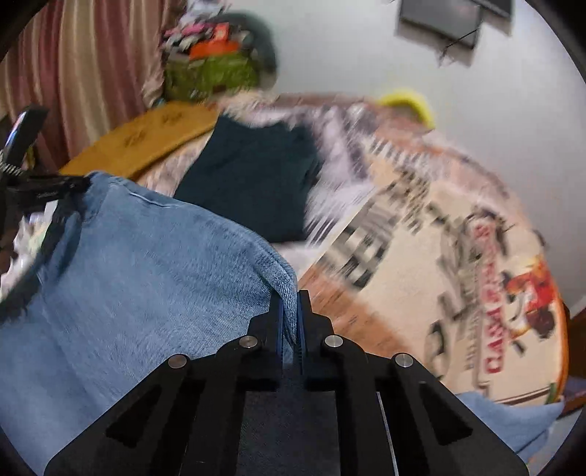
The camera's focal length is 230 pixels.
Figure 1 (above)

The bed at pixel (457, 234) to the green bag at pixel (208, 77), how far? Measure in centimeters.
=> 137 centimeters.
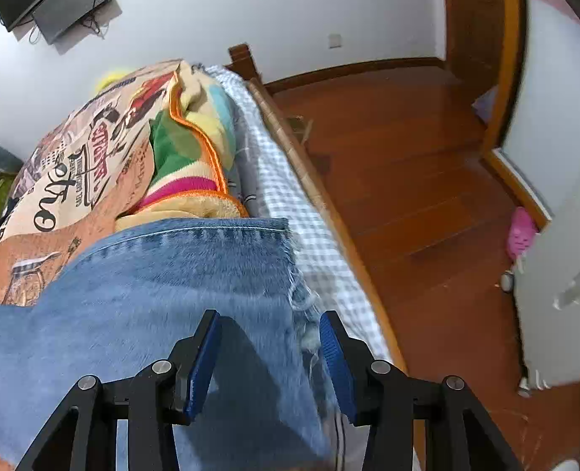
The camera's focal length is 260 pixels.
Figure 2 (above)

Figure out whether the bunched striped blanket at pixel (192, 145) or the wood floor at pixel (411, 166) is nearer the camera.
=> The bunched striped blanket.
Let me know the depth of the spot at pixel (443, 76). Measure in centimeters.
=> 134 centimeters.
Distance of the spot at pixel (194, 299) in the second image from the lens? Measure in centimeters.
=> 12 centimeters.
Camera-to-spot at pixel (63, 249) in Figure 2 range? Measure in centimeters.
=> 26 centimeters.
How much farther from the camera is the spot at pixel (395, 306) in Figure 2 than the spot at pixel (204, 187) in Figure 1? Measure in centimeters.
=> 35 centimeters.
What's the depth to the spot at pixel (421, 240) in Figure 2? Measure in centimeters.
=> 75 centimeters.
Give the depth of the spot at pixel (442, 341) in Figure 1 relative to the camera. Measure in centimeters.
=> 17 centimeters.
